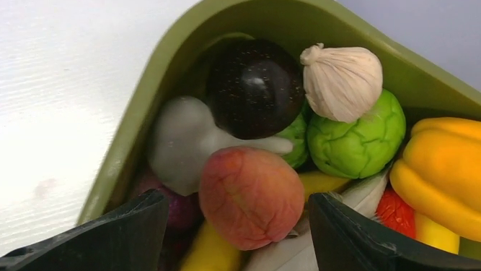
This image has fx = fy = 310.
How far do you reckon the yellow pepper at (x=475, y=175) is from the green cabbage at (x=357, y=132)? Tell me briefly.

It comes to 0.070 meters.

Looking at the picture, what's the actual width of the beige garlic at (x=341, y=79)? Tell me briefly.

I'd say 0.044 meters.

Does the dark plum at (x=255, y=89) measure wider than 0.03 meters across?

Yep.

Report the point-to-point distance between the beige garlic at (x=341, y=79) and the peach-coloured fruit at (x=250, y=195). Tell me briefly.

They're about 0.080 meters apart.

